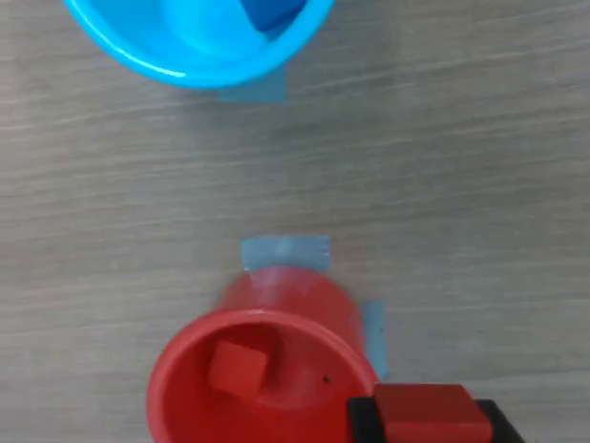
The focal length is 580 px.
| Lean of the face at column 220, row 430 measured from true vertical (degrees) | 2° |
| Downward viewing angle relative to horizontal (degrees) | 73° |
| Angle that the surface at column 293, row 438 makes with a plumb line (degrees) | 1° |
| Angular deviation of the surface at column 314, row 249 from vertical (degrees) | 90° |
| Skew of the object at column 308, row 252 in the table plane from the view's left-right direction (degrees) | 2° |
